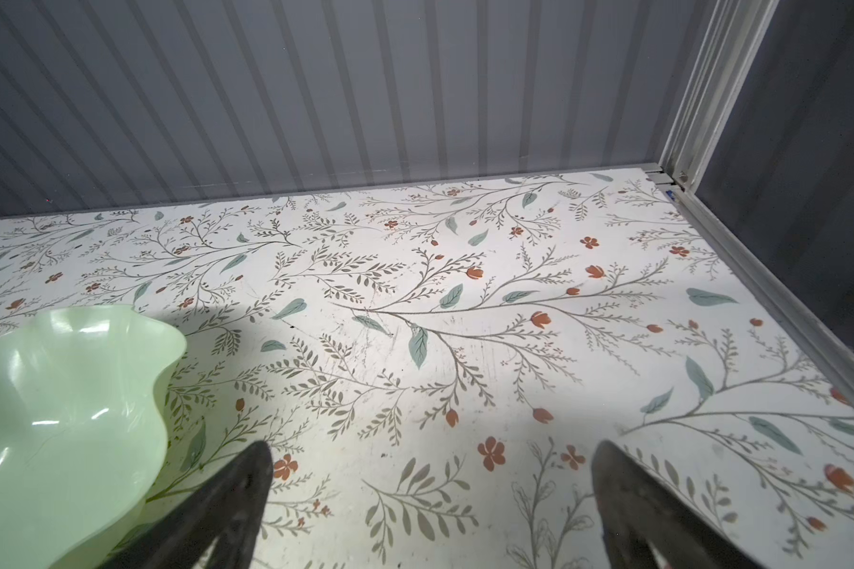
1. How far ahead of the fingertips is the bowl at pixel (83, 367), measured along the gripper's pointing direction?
119mm
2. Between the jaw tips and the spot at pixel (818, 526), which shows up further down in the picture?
The spot at pixel (818, 526)
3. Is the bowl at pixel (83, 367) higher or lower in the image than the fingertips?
Higher
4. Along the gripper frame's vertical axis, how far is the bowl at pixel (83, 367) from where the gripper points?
Down: 71mm
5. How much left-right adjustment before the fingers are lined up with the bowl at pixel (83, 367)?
Left: 249mm
